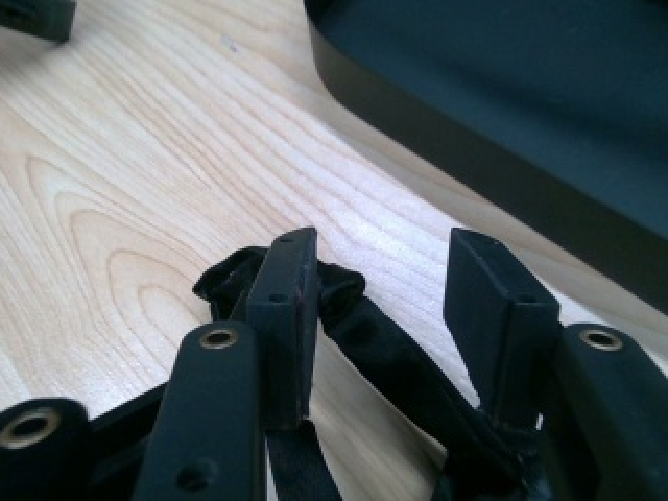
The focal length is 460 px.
I want the one farther from the camera, pixel (591,366) or pixel (318,370).
Pixel (318,370)
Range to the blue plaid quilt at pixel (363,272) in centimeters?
I can't answer that: there isn't a blue plaid quilt in the photo.
If I'm looking through this camera, how far away is the black strap at pixel (364,324) in centimeters?
11.6cm
Are the camera and pixel (86,134) less than 10cm apart? Return a boolean.
False
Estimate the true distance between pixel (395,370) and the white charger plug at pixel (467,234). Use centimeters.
This photo doesn't show any white charger plug.
